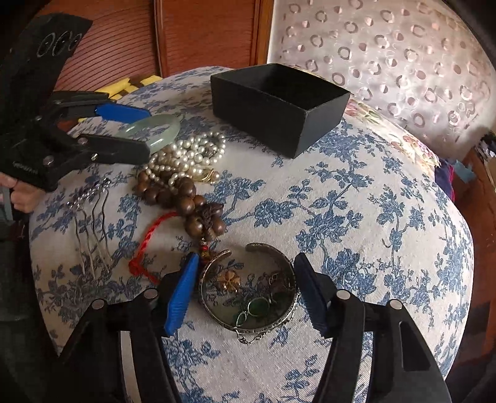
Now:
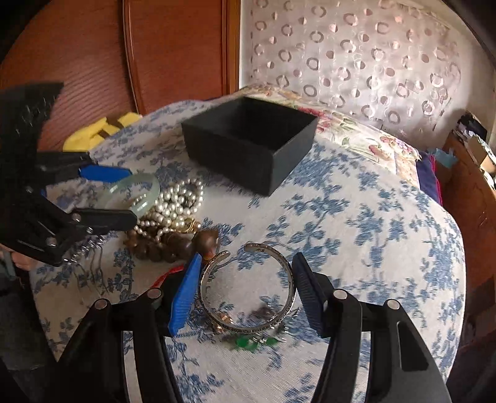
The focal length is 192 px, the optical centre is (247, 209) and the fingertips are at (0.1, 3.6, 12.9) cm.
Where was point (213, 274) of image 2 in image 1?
[226, 227]
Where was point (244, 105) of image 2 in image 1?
[276, 70]
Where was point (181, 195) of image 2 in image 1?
[201, 146]
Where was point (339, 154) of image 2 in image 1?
[366, 135]
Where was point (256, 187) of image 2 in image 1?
[281, 147]
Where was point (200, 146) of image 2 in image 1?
[227, 100]
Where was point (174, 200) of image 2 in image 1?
[193, 148]
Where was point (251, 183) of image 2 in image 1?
[276, 143]
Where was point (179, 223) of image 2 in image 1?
[196, 170]
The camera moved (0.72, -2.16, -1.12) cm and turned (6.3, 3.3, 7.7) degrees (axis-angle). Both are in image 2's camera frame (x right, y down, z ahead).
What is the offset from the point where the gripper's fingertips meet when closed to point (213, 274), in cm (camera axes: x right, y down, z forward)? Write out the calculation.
Same point in image 1: (226, 227)
Lens distortion: too large to triangulate
Depth: about 14.9 cm
Right of the camera: about -2.8 cm
Down from the camera: about 5.3 cm
Offset = (right, down, depth) - fingertips = (-2.8, 5.3, 14.9) - (0.1, 3.6, 12.9) = (-2.9, 1.7, 2.0) cm
If I closed now, would that point be between the fingertips? no
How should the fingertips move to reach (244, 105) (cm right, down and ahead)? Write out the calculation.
Same point in image 1: (276, 70)
Lens distortion: too large to triangulate
Depth: about 27.1 cm
Right of the camera: about -0.4 cm
Down from the camera: about -16.5 cm
Offset = (right, down, depth) - fingertips = (-0.4, -16.5, 27.1) - (0.1, 3.6, 12.9) = (-0.5, -20.1, 14.2) cm
If I closed now, would that point be between the fingertips? no
